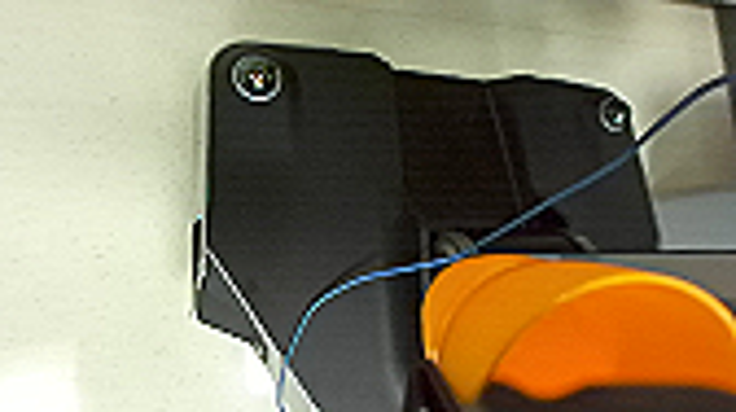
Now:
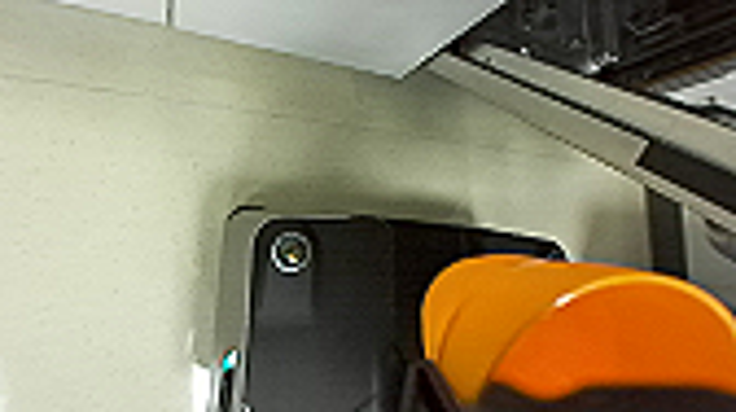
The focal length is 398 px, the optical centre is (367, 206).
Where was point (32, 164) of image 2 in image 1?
[1, 56]
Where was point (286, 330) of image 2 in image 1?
[259, 169]
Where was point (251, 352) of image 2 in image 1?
[215, 192]
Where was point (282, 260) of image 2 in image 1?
[246, 87]
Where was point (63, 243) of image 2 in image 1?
[41, 139]
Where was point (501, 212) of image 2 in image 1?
hidden
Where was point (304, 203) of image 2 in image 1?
hidden
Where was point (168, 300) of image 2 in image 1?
[159, 198]
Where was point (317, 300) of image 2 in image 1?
[297, 136]
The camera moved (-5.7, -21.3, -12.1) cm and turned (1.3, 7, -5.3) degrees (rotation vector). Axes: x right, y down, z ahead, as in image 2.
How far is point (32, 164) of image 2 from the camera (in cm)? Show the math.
Same point in image 1: (1, 56)
Lens distortion: small
With the camera's turn undone = (1, 56) rotated by (-1.3, -7, 5.3) degrees = (-78, 8)
Parallax in y = 8 - 164 = -156 px
Pixels from centre = 8 - 206 = -198 px
Depth = (focal length * move down - pixels from centre * move ahead) / parallax = (398 * (-21.3) - (-198) * (-12.1)) / (-156) = (-8477.4 - 2395.8) / (-156) = -10873.2 / (-156) = 69.7 cm
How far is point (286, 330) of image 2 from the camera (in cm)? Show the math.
Same point in image 1: (259, 169)
Lens distortion: small
With the camera's turn undone = (259, 169) rotated by (-1.3, -7, 5.3) degrees = (209, 164)
Parallax in y = 164 - 330 = -166 px
Pixels from centre = 164 - 206 = -42 px
Depth = (focal length * move down - pixels from centre * move ahead) / parallax = (398 * (-21.3) - (-42) * (-12.1)) / (-166) = (-8477.4 - 508.2) / (-166) = -8985.6 / (-166) = 54.1 cm
